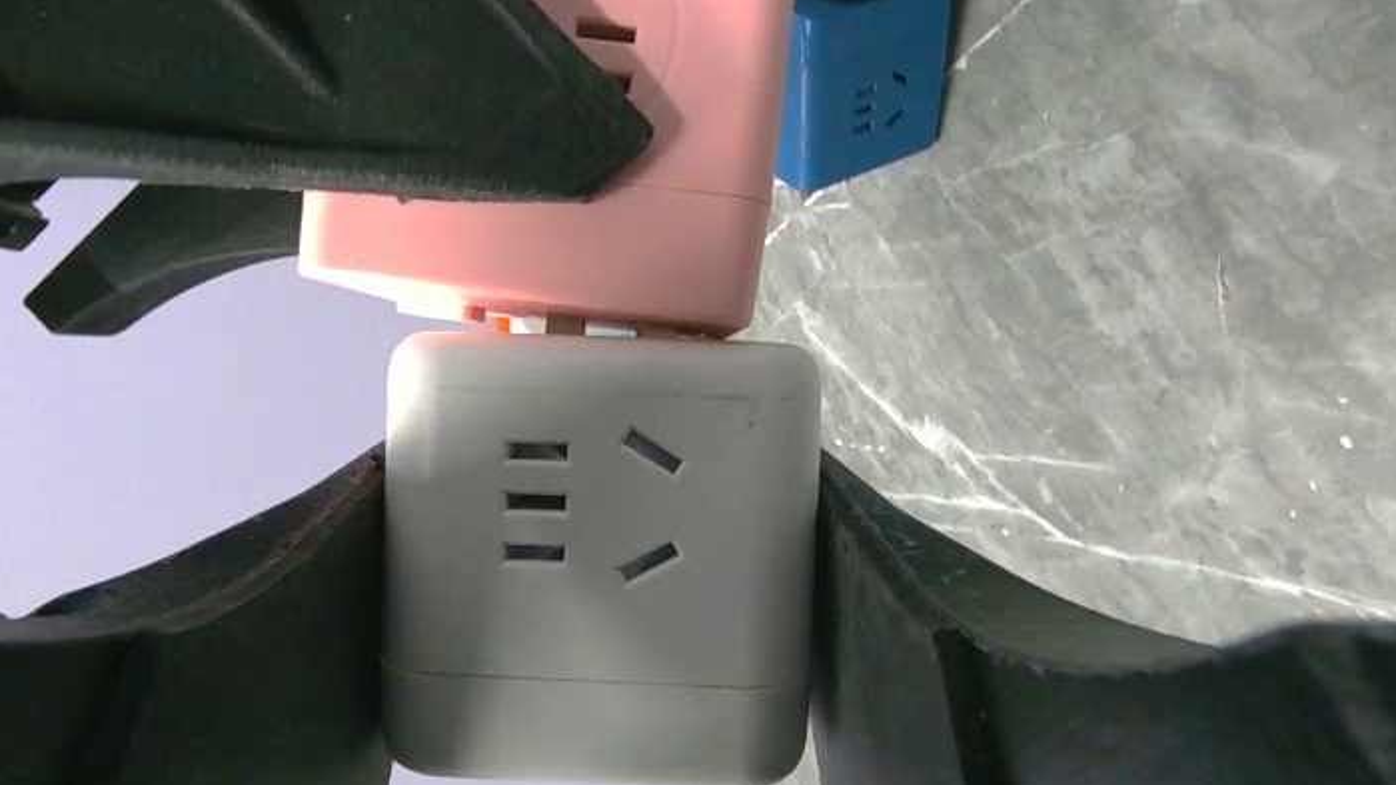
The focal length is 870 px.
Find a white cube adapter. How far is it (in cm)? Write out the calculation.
Pixel: (596, 552)
Opposite edges: (385, 551), (812, 567)
Span in the image = sqrt((812 - 385)^2 + (567 - 551)^2) = 427 px
Real span: about 5.4 cm
Distance from the camera = focal length * real span / span in the image = 870 * 5.4 / 427 = 11.0 cm
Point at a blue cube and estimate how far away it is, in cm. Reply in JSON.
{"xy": [865, 80], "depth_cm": 27.4}
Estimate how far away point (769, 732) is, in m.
0.107
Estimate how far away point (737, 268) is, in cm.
10.9
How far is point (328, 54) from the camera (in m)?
0.099
